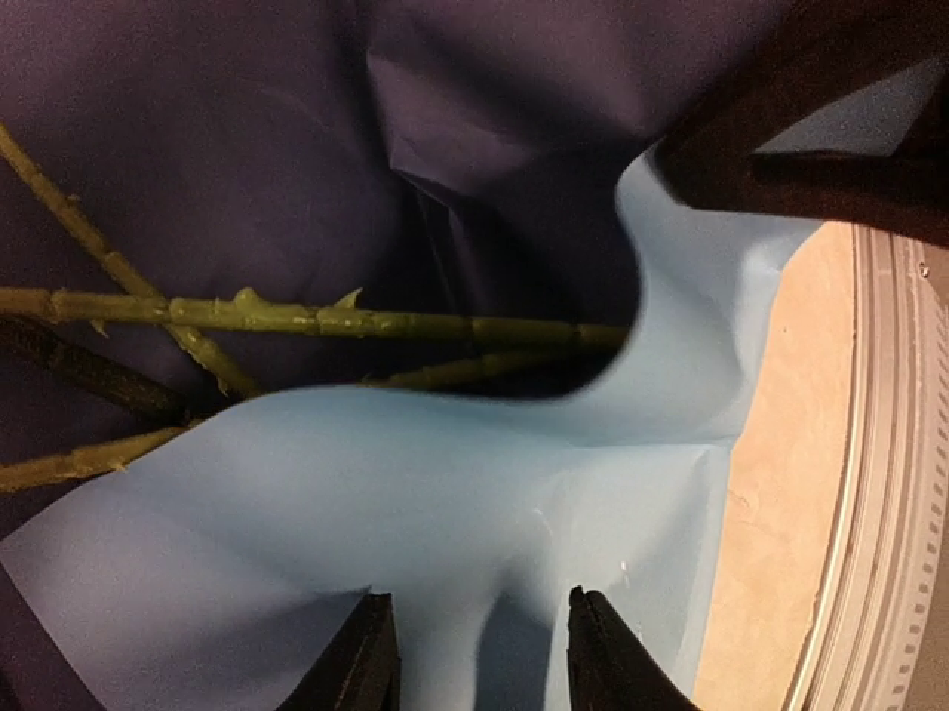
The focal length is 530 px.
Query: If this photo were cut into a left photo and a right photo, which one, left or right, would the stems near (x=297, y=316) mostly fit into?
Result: left
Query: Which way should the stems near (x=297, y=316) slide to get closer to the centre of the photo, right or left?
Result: right
